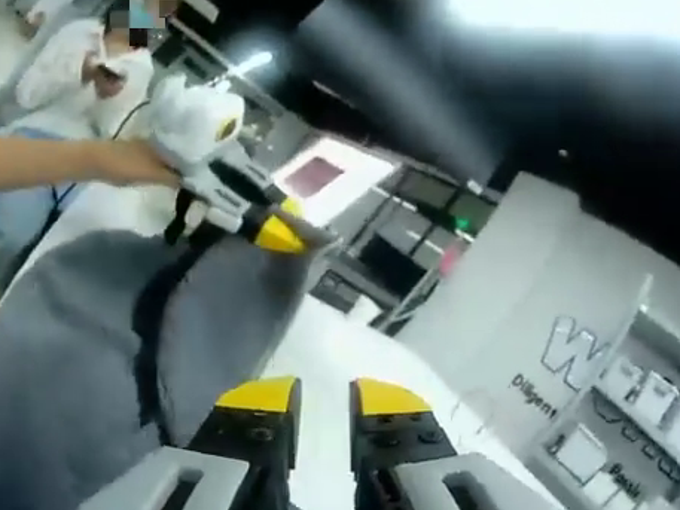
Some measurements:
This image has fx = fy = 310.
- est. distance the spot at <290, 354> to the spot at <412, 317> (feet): 8.2
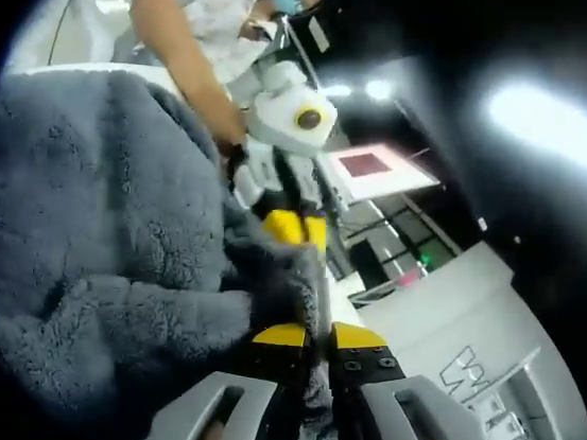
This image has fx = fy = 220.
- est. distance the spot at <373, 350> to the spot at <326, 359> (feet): 0.1
